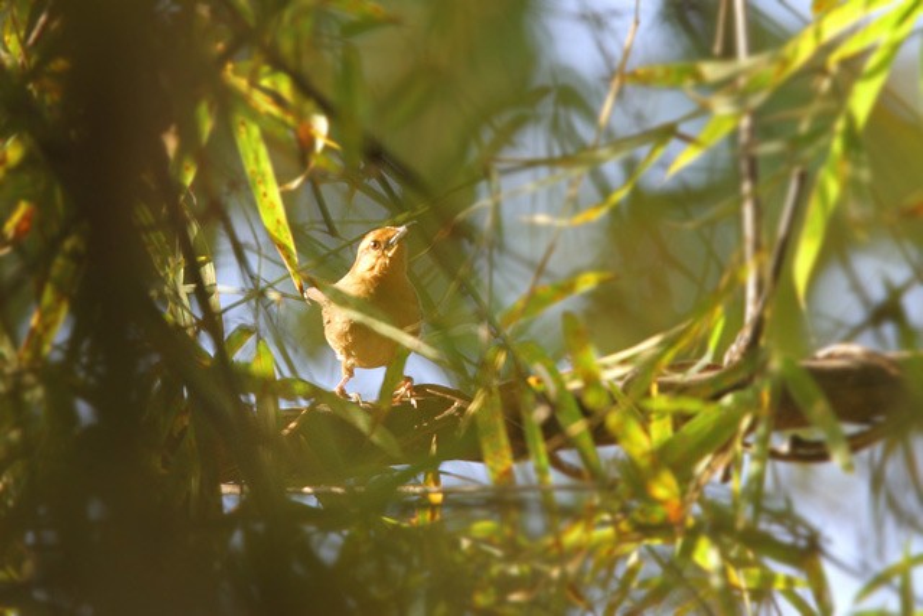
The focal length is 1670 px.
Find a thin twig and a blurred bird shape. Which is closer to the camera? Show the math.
Thin twig: pixel (775, 273), depth ≈ 73.4 cm
Blurred bird shape: pixel (380, 295), depth ≈ 102.6 cm
Comparison: 73.4 < 102.6
Closer: thin twig
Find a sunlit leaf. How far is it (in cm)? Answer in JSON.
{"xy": [266, 192], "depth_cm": 80.4}
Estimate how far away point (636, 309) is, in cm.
89.3
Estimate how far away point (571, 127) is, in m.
0.851
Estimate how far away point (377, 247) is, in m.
1.074
